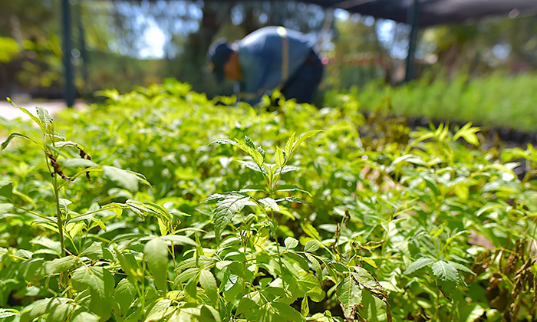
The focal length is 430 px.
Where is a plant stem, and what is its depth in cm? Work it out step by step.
Location: (59, 215)
Opposite edges: (54, 173), (64, 256)
Size in pixels = sqrt((64 - 54)^2 + (256 - 173)^2) = 84 px
Actual size ≈ 11.7 cm
Distance = focal length * actual size / size in pixels = 430 * 11.7 / 84 = 59.9 cm
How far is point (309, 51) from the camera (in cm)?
267.6
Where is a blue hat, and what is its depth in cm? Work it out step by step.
Location: (219, 57)
Opposite edges: (217, 81), (220, 38)
Size in pixels = sqrt((220 - 217)^2 + (81 - 38)^2) = 43 px
Actual size ≈ 26.9 cm
Distance = focal length * actual size / size in pixels = 430 * 26.9 / 43 = 269.0 cm
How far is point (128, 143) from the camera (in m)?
1.033
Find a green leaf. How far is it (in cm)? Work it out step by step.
Location: (157, 261)
Opposite edges: (153, 238), (163, 291)
Size in pixels = sqrt((163 - 153)^2 + (291 - 238)^2) = 54 px
Actual size ≈ 6.7 cm
Distance = focal length * actual size / size in pixels = 430 * 6.7 / 54 = 53.4 cm
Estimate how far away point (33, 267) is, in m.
0.580
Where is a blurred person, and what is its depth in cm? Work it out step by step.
Location: (268, 64)
Opposite edges: (207, 59), (322, 68)
Size in pixels = sqrt((322 - 207)^2 + (68 - 59)^2) = 115 px
Actual size ≈ 71.8 cm
Distance = focal length * actual size / size in pixels = 430 * 71.8 / 115 = 268.5 cm
